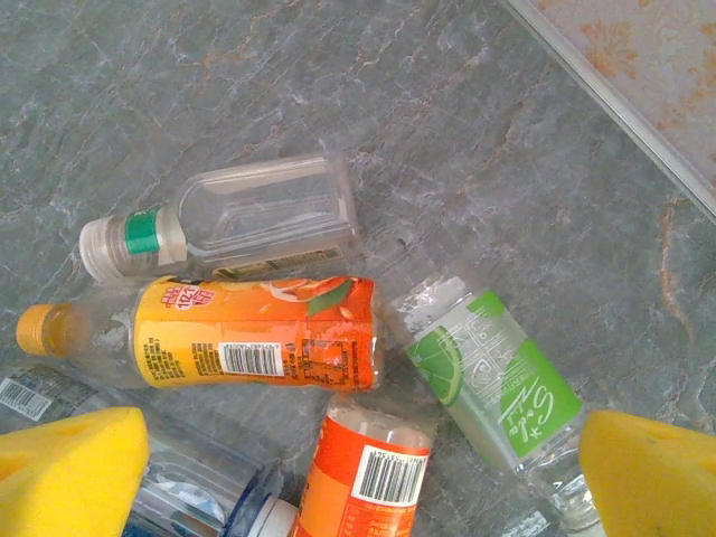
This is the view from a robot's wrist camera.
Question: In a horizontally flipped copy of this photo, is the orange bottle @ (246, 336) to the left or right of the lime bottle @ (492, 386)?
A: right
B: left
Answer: A

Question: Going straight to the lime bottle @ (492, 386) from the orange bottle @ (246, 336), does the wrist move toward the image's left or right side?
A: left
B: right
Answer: B

